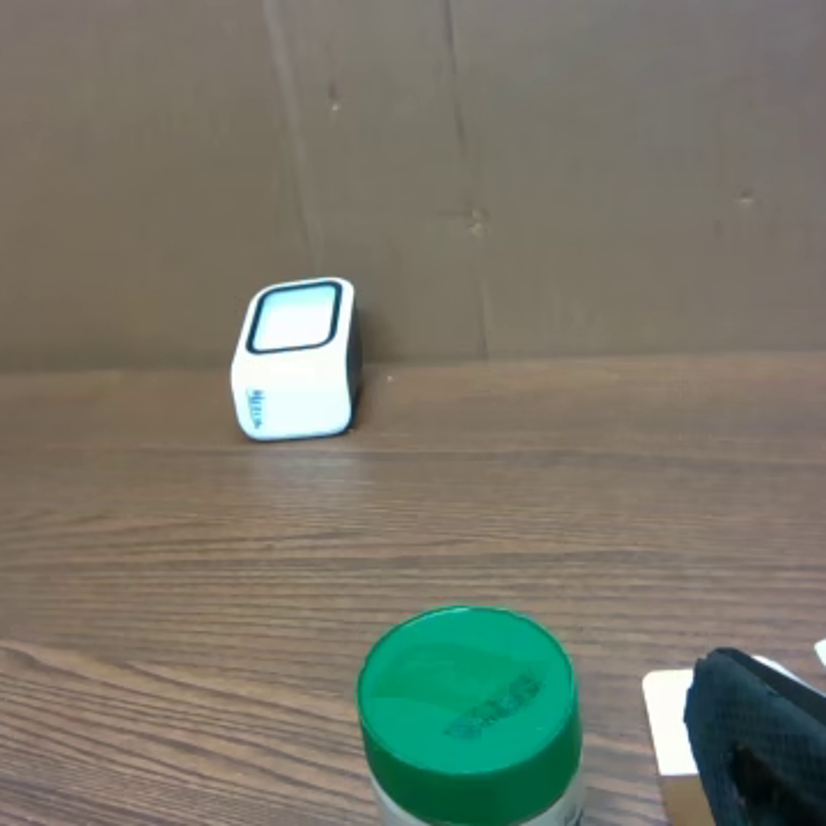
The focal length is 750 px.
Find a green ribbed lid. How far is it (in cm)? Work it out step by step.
Position in the image: (469, 691)
Opposite edges: (361, 717), (577, 717)
Span in pixels = 577 - 361 = 216 px
Physical span ~ 6.1 cm
Distance = focal length * physical span / span in pixels = 750 * 6.1 / 216 = 21.2 cm
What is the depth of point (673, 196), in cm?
52.8
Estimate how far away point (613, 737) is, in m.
0.289
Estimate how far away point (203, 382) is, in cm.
71.6
